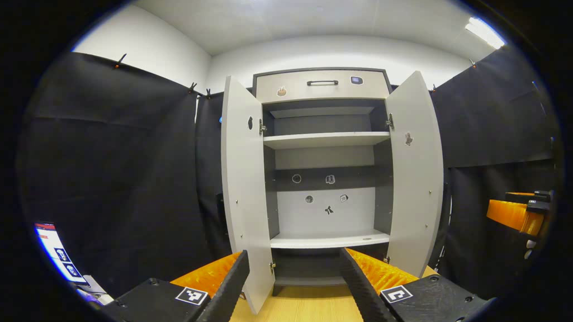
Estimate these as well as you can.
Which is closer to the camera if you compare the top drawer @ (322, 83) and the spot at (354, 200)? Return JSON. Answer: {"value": "top drawer @ (322, 83)"}
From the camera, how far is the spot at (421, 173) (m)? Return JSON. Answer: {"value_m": 0.367}
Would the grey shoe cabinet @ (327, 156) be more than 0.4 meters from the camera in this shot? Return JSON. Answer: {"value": true}
